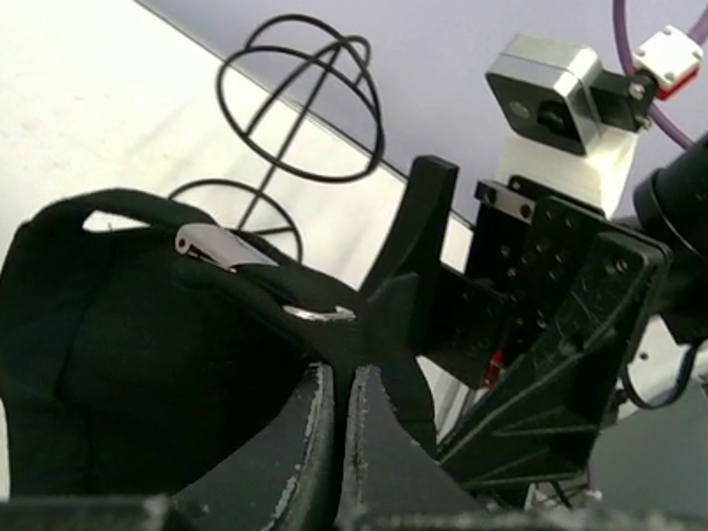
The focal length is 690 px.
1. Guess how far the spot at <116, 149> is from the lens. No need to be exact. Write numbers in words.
Sixty-eight centimetres
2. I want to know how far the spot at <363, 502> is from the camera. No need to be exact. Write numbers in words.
Eight centimetres
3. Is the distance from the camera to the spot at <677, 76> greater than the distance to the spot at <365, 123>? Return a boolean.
False
